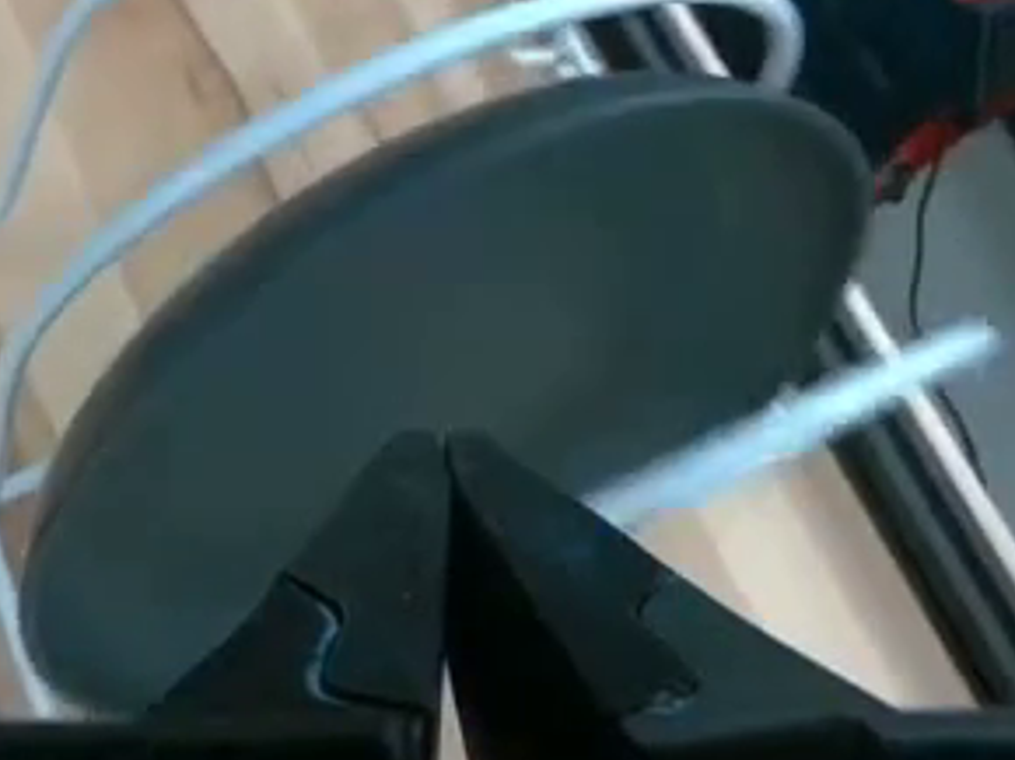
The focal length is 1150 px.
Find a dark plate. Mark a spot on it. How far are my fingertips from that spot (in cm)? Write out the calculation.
Where the fingertips would meet: pixel (475, 487), depth ≈ 10.9 cm
Dark plate: pixel (575, 194), depth ≈ 18.6 cm
Forward = object depth - fingertip depth = 18.6 - 10.9 = 7.7 cm
Right of the fingertips ≈ 2.4 cm
Down from the fingertips ≈ -3.4 cm
Total distance = √(forward² + right² + down²) = √(7.7² + 2.4² + (-3.4)²) = 8.8 cm
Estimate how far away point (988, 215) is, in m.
1.464
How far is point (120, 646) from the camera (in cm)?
21.0
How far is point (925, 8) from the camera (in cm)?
108.6
